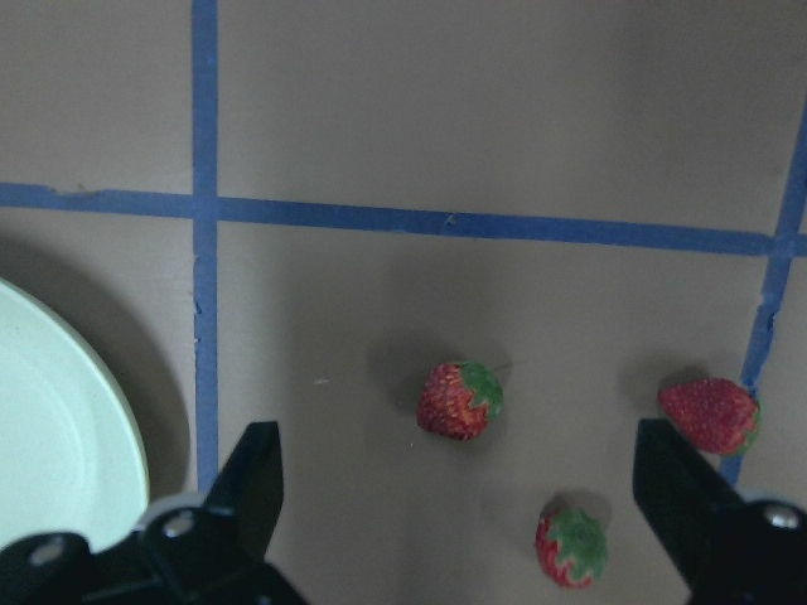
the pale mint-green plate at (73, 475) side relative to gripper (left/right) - Left.
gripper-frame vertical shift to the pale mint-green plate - 6.2 centimeters down.
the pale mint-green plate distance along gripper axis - 9.2 centimeters.
